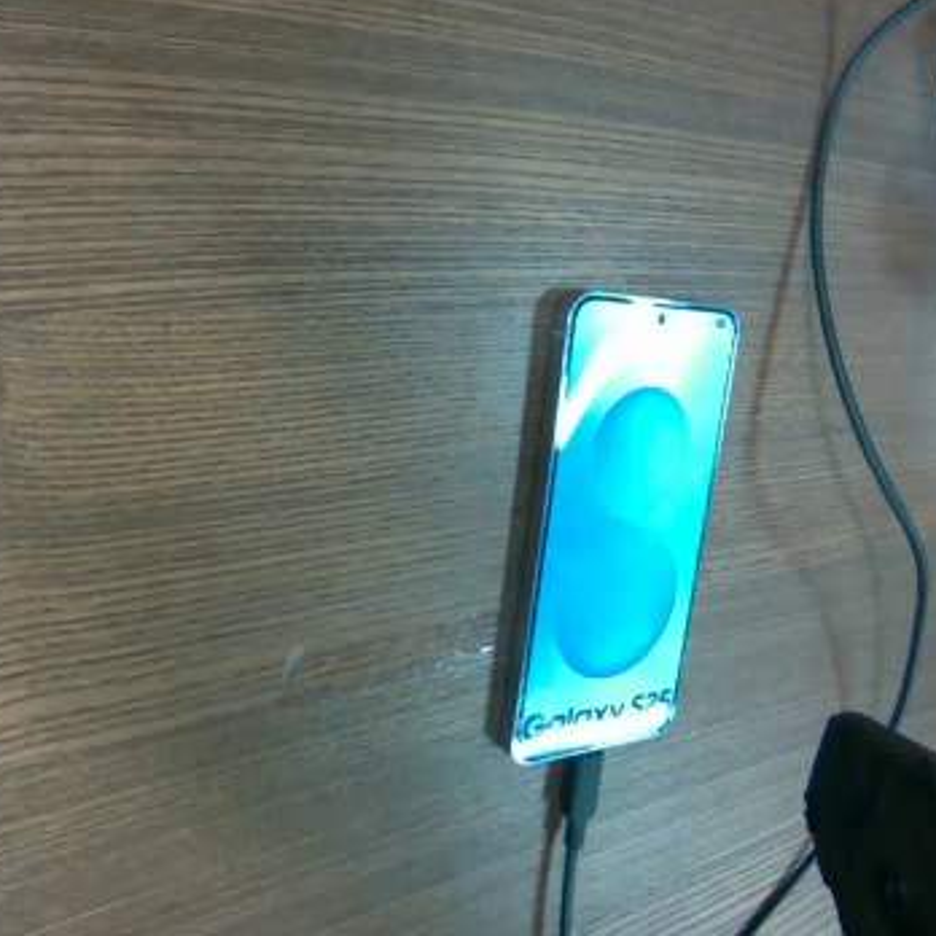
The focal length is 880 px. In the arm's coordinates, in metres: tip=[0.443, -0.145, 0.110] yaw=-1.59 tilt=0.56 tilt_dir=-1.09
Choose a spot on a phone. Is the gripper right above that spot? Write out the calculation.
Phone: at (649, 348)
Spot straight below the gripper: (127, 504)
Gap right in the image ≈ 0.153 m
Gap up in the image ≈ 0.033 m
Image right, in the arm's axes = (cos(yaw), sin(yaw)) = (cos(-1.59), sin(-1.59)) = (-0.019, -1.000)
Image up, in the arm's axes = (-sin(yaw), cos(yaw)) = (1.000, -0.019)
Move = gap right × image right + gap up × image up = 0.153 × (-0.019, -1.000) + 0.033 × (1.000, -0.019) = (0.030, -0.154) m
Target = tip + move = (0.443, -0.145) + (0.030, -0.154) = (0.473, -0.299) m
Length of the move = √(0.030² + (-0.154)²) = 0.157 m
Lined up (within 0.02 m)? 0.157 ≥ 0.02, so no
